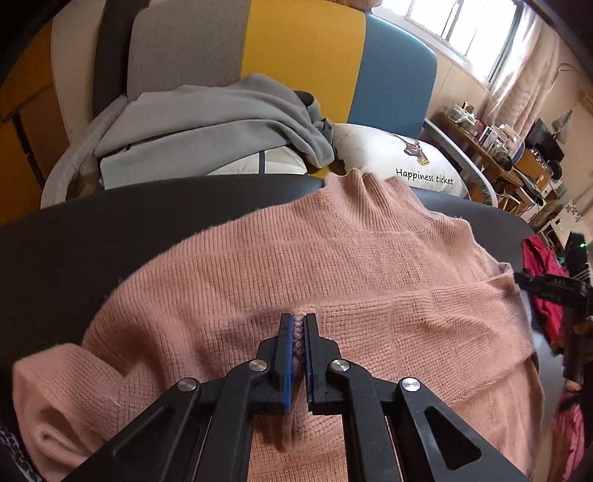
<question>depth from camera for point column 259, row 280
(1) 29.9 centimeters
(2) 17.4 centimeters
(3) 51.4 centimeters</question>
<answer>2</answer>
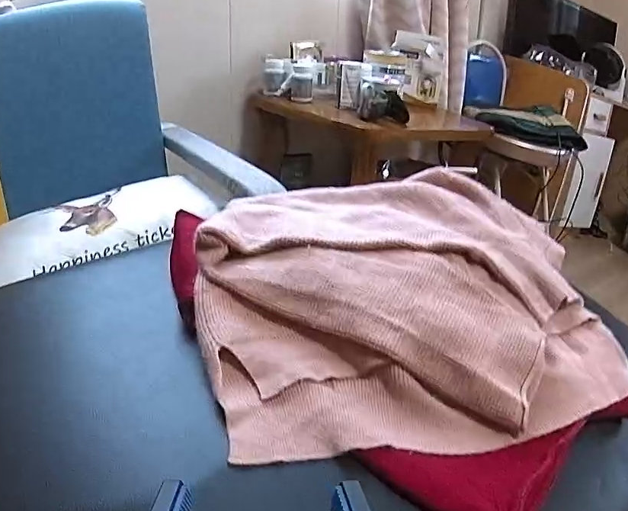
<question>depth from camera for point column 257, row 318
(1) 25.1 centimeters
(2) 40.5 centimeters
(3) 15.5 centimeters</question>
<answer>2</answer>
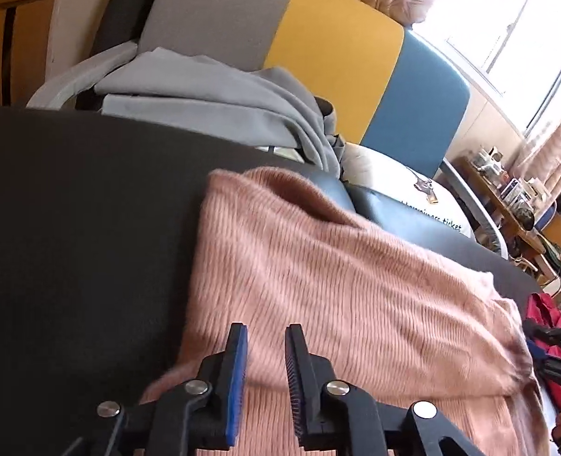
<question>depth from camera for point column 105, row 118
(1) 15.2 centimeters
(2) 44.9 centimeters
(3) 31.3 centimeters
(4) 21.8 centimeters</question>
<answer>3</answer>
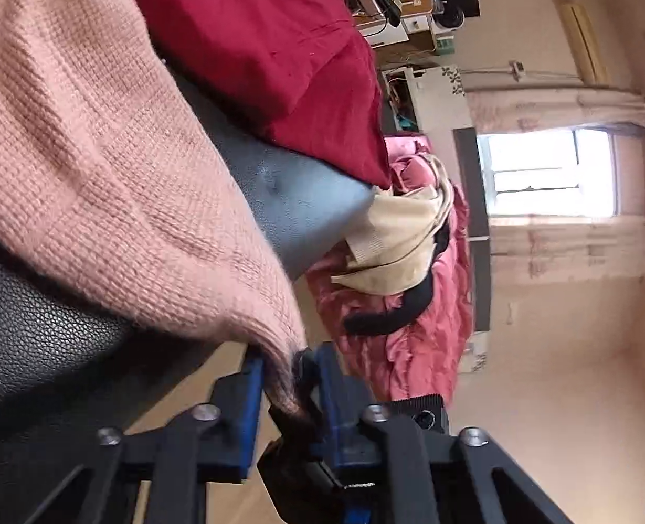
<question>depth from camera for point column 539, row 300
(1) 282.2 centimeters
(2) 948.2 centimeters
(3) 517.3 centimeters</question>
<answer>1</answer>
